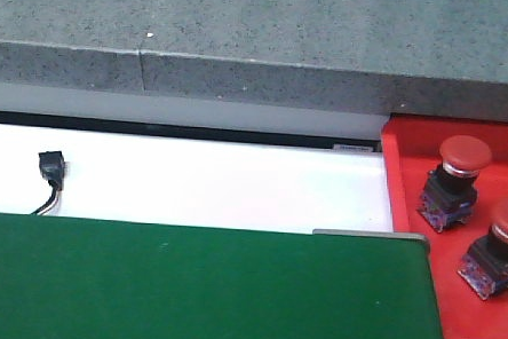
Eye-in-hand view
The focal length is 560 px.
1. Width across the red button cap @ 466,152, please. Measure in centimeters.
3.6 centimeters
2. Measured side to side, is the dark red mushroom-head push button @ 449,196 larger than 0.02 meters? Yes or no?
yes
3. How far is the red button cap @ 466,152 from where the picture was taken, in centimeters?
42.6 centimeters
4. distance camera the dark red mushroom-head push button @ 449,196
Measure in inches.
17.7 inches
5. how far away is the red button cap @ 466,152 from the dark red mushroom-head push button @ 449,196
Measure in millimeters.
38 millimeters
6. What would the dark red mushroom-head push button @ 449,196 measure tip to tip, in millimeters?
82 millimeters
